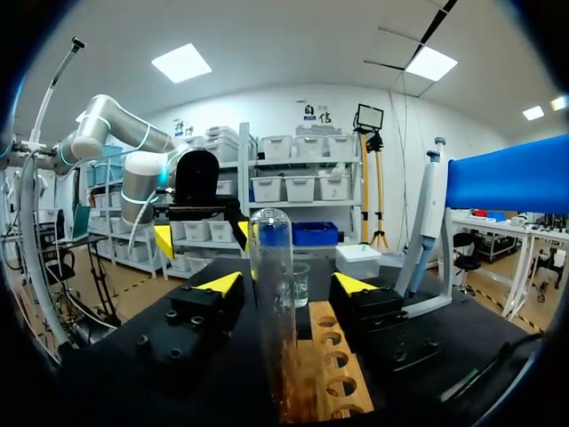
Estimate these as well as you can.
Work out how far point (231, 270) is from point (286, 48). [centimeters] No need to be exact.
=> Somewhere around 220 cm.
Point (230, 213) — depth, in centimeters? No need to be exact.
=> Roughly 27 cm.
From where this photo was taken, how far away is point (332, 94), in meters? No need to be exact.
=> Maybe 2.25 m.
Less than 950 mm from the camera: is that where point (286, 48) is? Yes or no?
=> No
